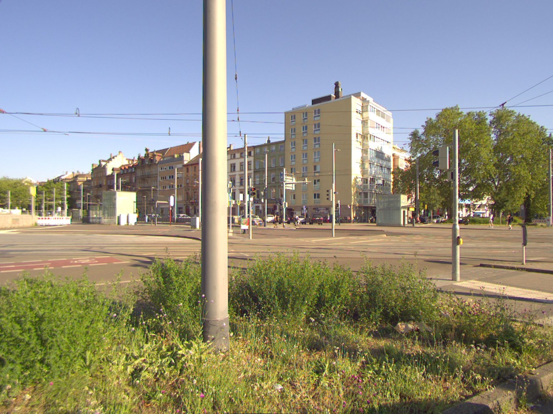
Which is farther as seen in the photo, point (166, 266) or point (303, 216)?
point (303, 216)

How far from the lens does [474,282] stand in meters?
7.76

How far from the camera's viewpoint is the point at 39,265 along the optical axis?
30.3 ft

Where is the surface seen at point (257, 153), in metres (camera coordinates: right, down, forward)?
(-4.47, -11.88, 78.23)

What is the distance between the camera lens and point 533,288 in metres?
7.07

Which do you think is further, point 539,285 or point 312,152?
point 312,152

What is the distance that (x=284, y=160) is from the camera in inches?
2879

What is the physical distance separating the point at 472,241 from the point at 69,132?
2302 cm

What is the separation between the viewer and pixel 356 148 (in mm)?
65972

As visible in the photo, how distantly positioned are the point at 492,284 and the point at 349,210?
187 ft

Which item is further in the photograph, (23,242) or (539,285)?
(23,242)

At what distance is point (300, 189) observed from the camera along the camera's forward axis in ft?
231

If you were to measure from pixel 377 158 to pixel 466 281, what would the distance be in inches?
2592

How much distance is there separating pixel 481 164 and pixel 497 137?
684 cm

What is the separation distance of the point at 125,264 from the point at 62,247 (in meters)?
6.64

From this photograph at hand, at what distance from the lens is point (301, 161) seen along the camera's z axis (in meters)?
70.4

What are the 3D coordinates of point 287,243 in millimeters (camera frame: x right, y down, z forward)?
(549, 1710, 16802)

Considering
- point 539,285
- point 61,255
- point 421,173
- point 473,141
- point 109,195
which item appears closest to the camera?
point 539,285

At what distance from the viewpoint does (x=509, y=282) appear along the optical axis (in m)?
7.75

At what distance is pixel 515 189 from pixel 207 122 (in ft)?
227

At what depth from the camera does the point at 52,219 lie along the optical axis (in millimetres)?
43363

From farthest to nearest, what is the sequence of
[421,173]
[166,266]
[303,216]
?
[303,216] > [421,173] > [166,266]

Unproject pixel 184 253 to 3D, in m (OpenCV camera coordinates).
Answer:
(-1.41, 0.68, 5.13)
